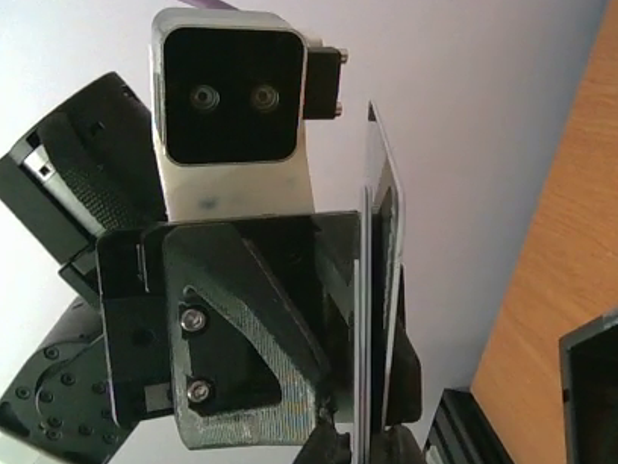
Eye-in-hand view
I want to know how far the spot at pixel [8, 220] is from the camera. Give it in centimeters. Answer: 58.3
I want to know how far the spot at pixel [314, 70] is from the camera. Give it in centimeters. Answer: 18.8
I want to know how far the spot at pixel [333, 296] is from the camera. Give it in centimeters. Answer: 17.4
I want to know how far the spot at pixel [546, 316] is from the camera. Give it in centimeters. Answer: 49.2
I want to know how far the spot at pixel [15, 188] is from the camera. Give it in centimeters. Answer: 25.5
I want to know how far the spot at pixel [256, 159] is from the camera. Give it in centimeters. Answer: 19.4
